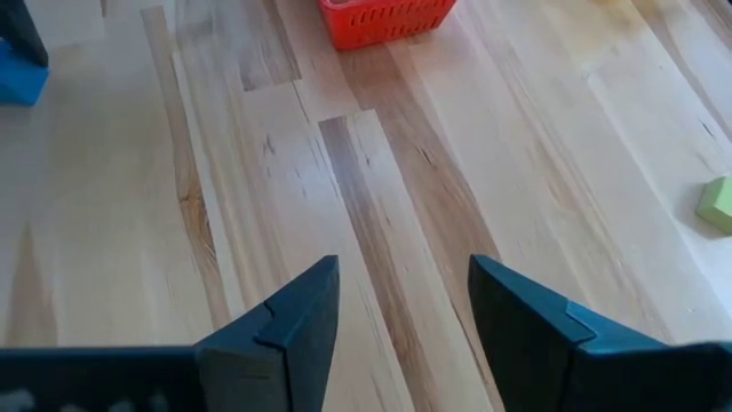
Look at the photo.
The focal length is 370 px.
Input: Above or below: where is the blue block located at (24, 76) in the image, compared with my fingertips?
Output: above
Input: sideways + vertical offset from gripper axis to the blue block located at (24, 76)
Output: left 25.0 cm, up 5.0 cm
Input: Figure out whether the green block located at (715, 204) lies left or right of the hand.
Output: right
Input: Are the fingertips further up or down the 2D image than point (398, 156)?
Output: down
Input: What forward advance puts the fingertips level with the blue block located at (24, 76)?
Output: roughly 17.1 cm
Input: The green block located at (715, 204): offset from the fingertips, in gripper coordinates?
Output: right 23.3 cm, down 3.5 cm, forward 15.1 cm
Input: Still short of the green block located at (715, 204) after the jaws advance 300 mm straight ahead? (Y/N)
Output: N
